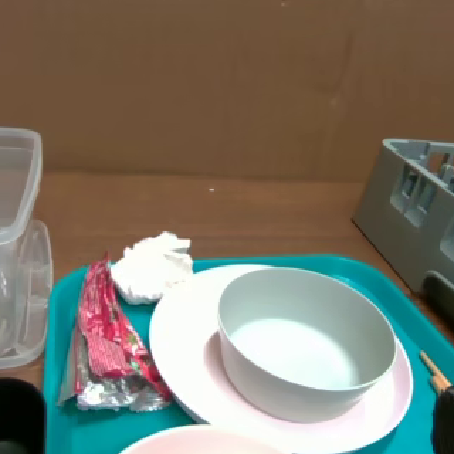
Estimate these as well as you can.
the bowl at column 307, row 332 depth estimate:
36.3 cm
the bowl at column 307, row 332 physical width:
11.6 cm
